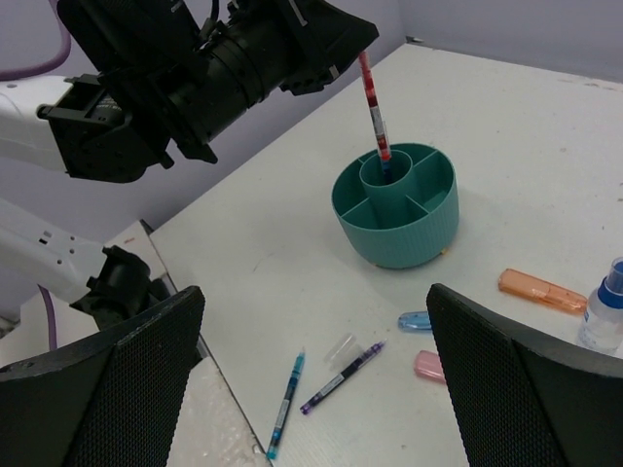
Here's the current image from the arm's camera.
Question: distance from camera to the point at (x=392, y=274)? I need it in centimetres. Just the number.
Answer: 48.9

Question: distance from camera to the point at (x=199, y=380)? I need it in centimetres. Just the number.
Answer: 48.2

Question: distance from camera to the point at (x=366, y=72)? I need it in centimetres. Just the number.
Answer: 36.7

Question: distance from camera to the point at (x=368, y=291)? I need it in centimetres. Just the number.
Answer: 48.7

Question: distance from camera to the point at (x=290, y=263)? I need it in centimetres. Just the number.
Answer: 56.3

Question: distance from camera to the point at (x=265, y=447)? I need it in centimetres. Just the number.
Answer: 40.7

